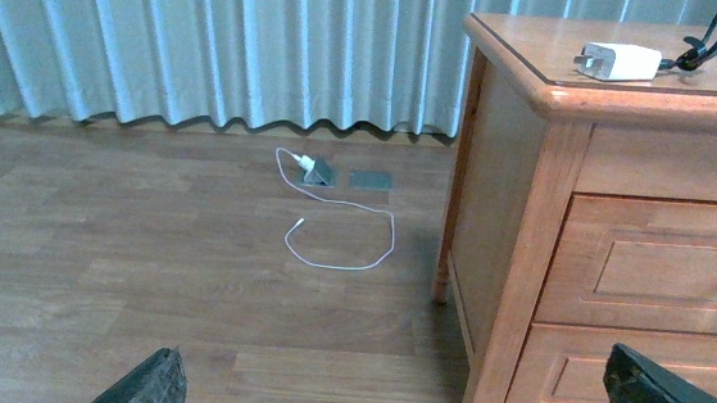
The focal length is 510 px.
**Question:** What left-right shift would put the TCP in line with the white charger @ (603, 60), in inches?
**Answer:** 7.8 inches to the right.

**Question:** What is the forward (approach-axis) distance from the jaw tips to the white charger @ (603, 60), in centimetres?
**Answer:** About 34.4 centimetres.

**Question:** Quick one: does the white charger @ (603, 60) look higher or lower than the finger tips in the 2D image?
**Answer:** Higher.

